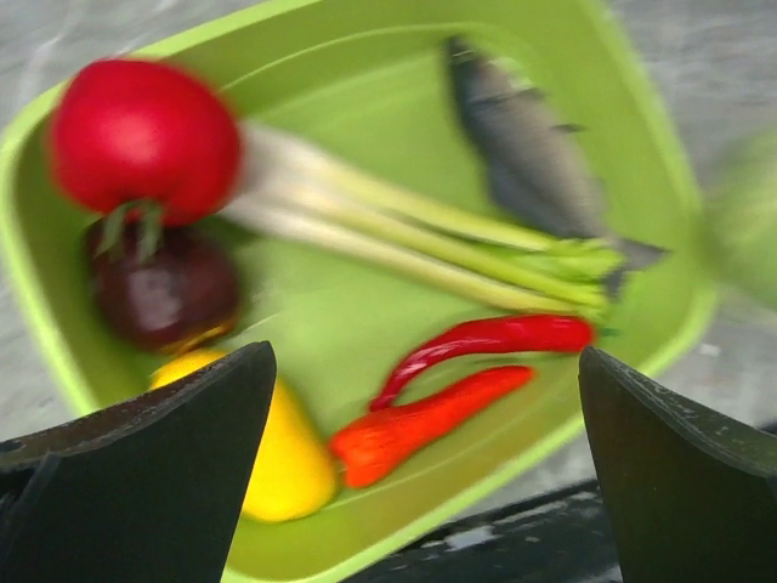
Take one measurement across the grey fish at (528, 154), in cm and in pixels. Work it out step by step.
Real size ≈ 16.4 cm
Opposite edges: (447, 40), (588, 237)
Size in pixels = √((588 - 447)² + (237 - 40)²) = 242 px
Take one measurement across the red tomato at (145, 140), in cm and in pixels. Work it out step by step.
Real size ≈ 6.0 cm
Opposite edges: (135, 200), (159, 62)
Size in pixels = √((159 - 135)² + (200 - 62)²) = 140 px
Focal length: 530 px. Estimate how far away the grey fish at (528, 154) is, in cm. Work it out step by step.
Depth = focal length · real size / size in pixels = 530 · 16.4 / 242 = 35.9 cm
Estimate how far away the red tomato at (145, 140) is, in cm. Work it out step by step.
Depth = focal length · real size / size in pixels = 530 · 6.0 / 140 = 22.7 cm
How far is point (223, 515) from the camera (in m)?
0.12
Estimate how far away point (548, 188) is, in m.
0.35
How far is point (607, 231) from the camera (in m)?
0.37
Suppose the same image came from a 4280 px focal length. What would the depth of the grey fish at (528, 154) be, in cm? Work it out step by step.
Depth = focal length · real size / size in pixels = 4280 · 16.4 / 242 = 290.0 cm
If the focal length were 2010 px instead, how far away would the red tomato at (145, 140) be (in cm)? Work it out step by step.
Depth = focal length · real size / size in pixels = 2010 · 6.0 / 140 = 86.1 cm
